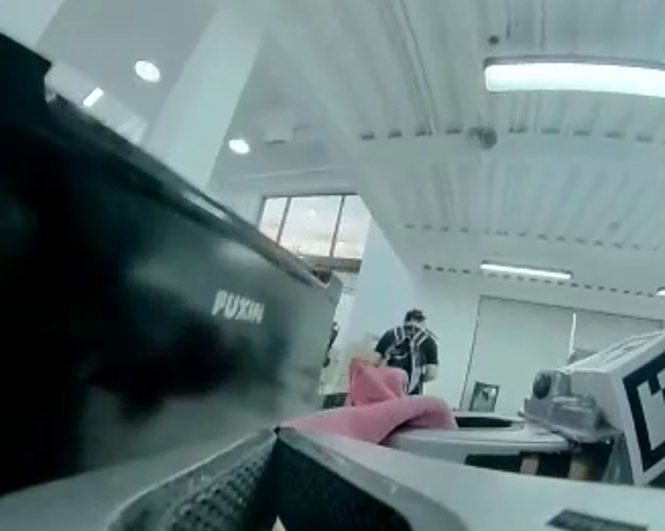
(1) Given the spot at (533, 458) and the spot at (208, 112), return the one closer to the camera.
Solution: The spot at (533, 458)
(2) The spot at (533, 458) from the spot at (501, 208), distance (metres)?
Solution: 3.77 m
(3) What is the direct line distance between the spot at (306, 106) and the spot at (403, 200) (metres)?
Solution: 1.95 m
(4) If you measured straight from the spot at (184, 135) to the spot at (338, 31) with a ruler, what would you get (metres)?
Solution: 1.32 m
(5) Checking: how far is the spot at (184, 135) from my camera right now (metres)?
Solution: 1.08 m
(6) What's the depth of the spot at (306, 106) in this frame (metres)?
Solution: 2.11 m
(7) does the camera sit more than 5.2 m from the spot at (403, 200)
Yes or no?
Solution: No
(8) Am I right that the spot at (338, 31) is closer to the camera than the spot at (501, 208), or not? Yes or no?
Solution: Yes
